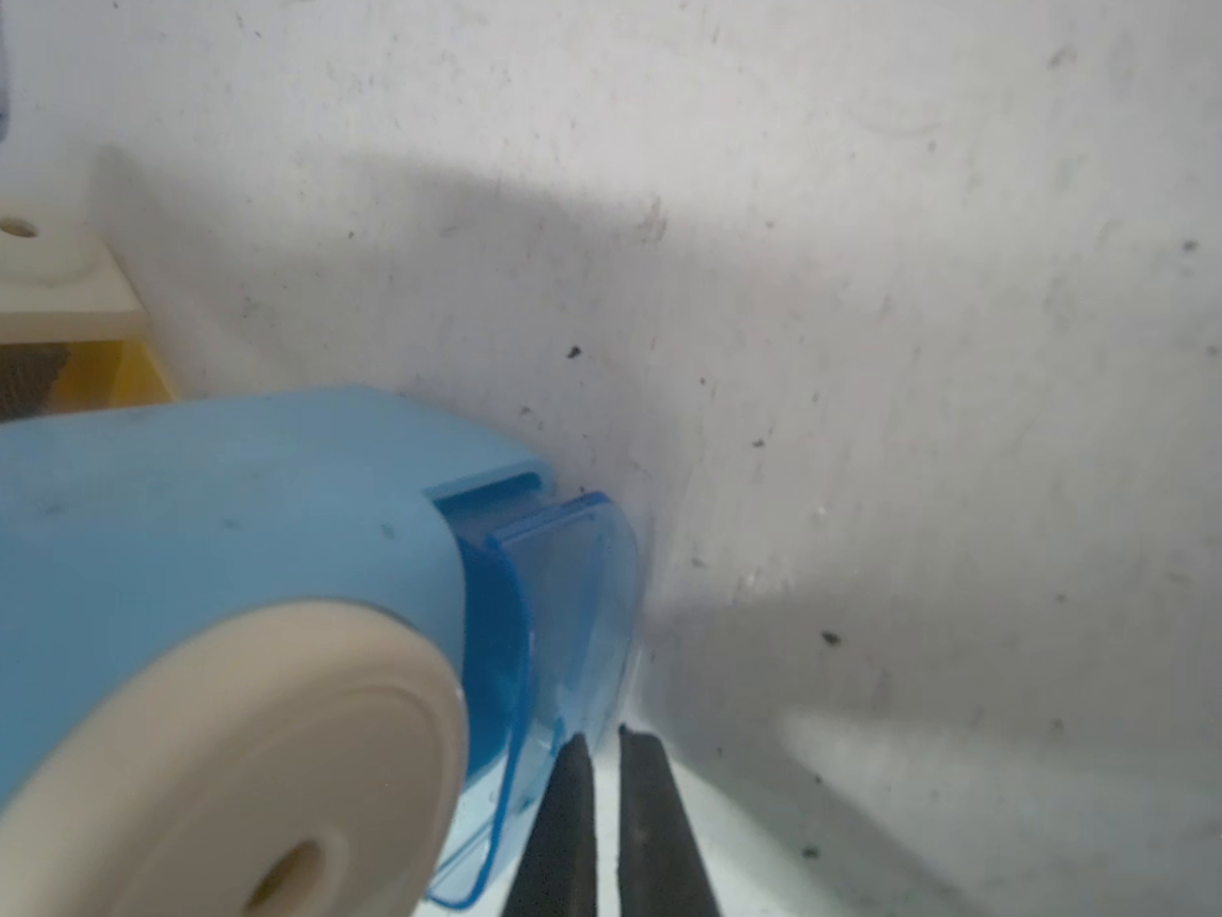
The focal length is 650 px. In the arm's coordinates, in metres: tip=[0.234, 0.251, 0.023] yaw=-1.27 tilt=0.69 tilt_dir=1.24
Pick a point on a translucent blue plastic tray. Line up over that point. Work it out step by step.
Translucent blue plastic tray: pixel (572, 593)
Going straight down, the gripper lands at: (615, 721)
Gap right in the picture ≈ -0.002 m
Gap up in the picture ≈ 0.021 m
Picture right, in the arm's axes = (cos(yaw), sin(yaw)) = (cos(-1.27), sin(-1.27)) = (0.296, -0.955)
Picture up, in the arm's axes = (-sin(yaw), cos(yaw)) = (0.955, 0.296)
Move = gap right × picture right + gap up × picture up = -0.002 × (0.296, -0.955) + 0.021 × (0.955, 0.296) = (0.019, 0.008) m
New position = tip + move = (0.234, 0.251) + (0.019, 0.008) = (0.253, 0.259) m
Length of the move = √(0.019² + 0.008²) = 0.021 m
Lined up before moving (within 0.02 m)? 0.021 ≥ 0.02, so no
